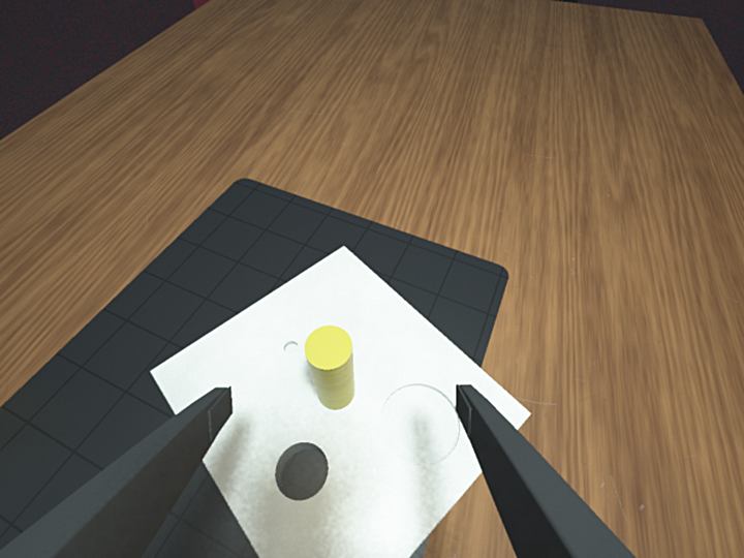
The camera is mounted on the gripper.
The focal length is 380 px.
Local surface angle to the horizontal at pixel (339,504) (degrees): 0
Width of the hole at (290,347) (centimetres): 0.9
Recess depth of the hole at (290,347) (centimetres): 0.5
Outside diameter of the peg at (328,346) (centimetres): 2.3
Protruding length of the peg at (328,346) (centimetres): 6.1
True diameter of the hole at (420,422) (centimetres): 4.6
